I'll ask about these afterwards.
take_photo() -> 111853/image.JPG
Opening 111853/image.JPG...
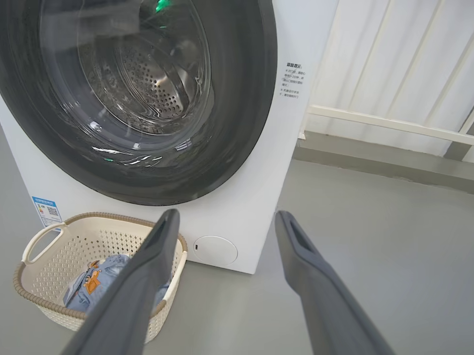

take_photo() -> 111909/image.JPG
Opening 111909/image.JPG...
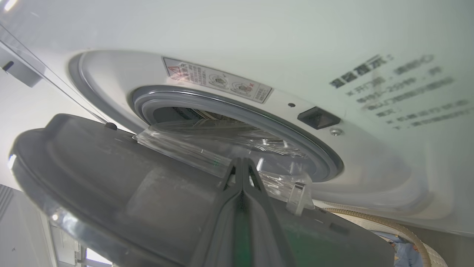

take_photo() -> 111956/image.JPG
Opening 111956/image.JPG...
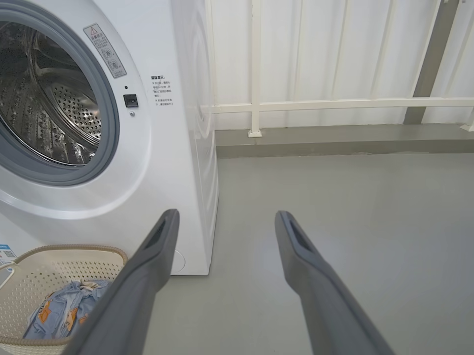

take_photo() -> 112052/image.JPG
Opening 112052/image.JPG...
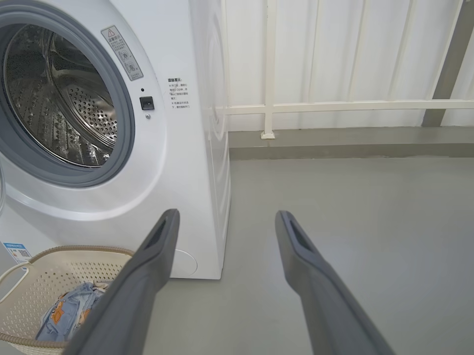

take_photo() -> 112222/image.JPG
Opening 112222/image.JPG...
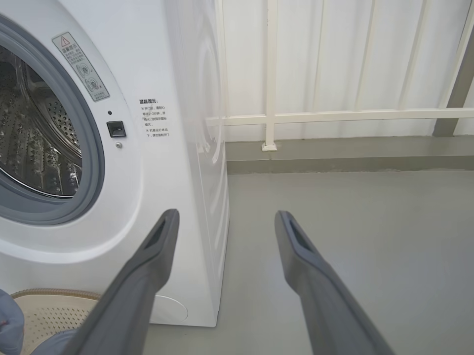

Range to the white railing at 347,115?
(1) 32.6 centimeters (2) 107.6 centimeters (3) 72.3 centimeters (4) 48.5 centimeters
2

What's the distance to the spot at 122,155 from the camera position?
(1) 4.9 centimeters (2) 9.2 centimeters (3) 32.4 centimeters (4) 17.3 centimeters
3

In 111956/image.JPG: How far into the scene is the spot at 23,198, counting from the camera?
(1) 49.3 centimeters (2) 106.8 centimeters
1

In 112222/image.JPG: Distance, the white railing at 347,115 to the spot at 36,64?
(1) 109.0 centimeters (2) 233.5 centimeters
1

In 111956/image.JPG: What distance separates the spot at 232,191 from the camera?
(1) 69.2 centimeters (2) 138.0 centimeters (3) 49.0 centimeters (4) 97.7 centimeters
4

